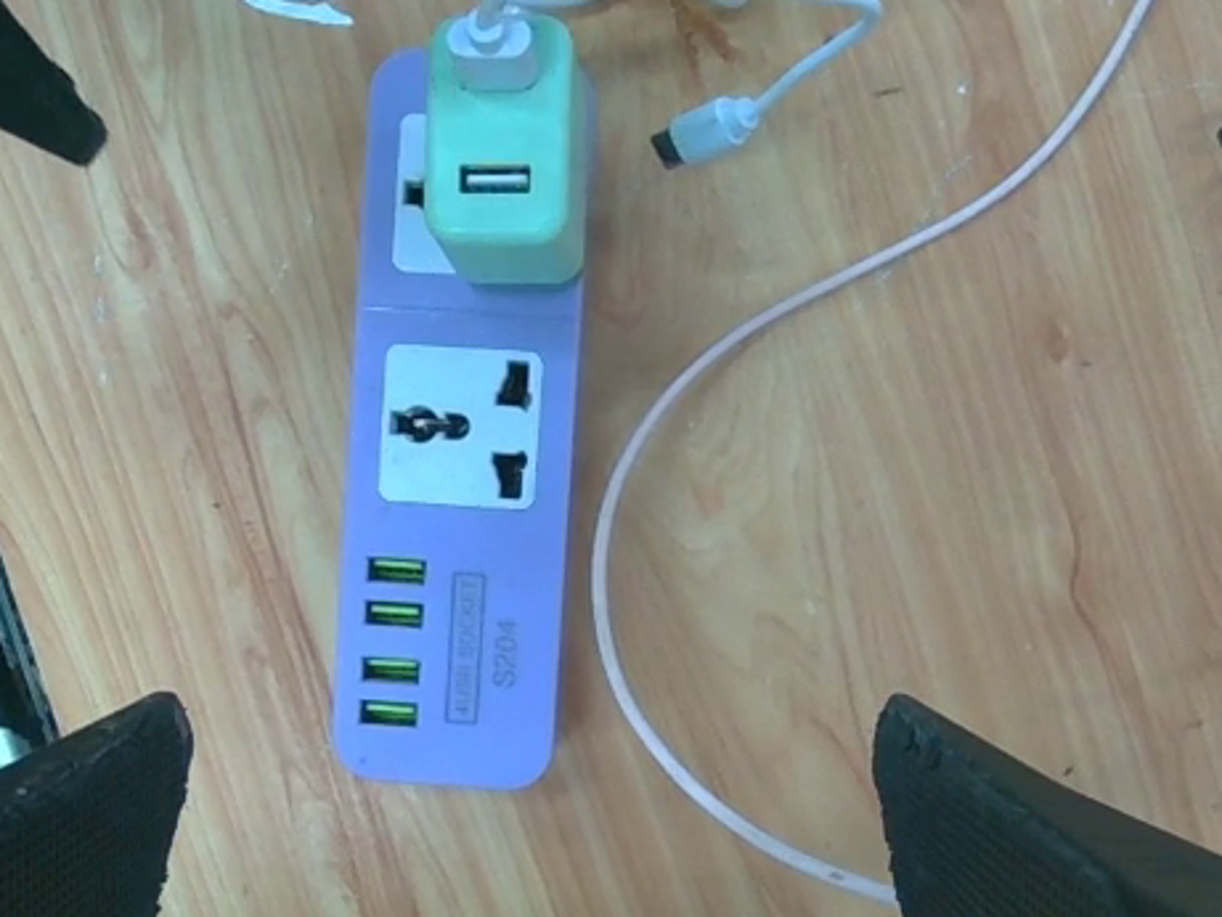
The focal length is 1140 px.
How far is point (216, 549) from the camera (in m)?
0.279
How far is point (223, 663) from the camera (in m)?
0.280
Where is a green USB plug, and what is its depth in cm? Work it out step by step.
Location: (510, 133)
Opposite edges: (428, 151), (589, 151)
Apparent span = 589 - 428 = 161 px
Physical span ~ 2.8 cm
Depth = focal length * physical span / apparent span = 1140 * 2.8 / 161 = 19.8 cm
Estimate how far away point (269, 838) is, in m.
0.281
